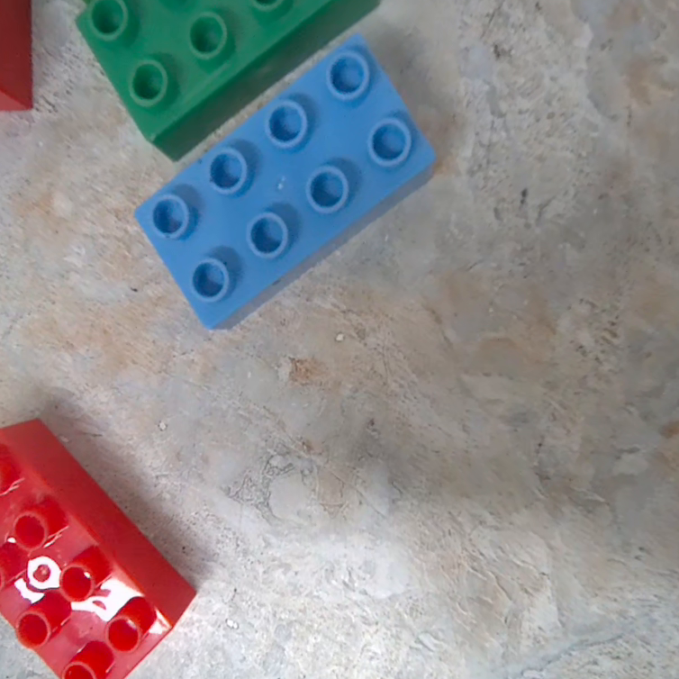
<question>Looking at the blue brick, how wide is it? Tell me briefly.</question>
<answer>Around 3.4 centimetres, I'd say.</answer>
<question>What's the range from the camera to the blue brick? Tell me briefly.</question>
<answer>Approximately 13.9 centimetres.</answer>
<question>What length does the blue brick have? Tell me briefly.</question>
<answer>6.5 centimetres end to end.</answer>
